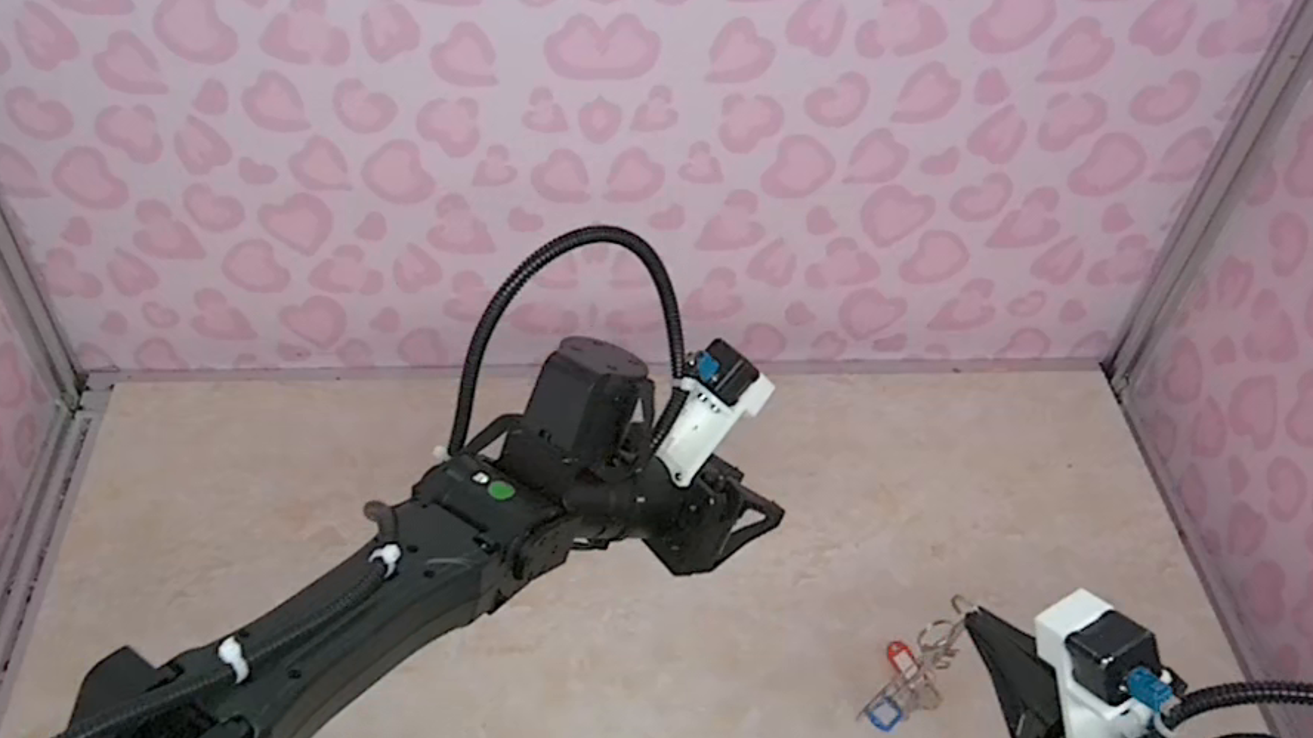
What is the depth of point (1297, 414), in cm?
100.3
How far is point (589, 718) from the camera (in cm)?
97.1
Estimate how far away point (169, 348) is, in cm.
123.4
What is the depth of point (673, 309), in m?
0.69
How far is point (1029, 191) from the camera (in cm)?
108.9
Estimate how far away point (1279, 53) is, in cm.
95.7
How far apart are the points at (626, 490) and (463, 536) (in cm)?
14.7
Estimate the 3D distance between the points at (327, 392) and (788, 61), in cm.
58.5
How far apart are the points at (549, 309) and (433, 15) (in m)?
0.34
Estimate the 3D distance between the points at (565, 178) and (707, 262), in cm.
18.2
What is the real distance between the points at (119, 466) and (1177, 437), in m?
1.13
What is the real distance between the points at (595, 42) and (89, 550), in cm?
68.3
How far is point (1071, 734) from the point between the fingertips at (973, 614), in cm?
11.2
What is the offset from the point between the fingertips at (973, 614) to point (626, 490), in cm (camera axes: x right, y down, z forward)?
-20.0, -7.2, 5.5
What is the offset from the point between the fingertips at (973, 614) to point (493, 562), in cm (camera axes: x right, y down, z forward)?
-28.0, -3.5, -5.6
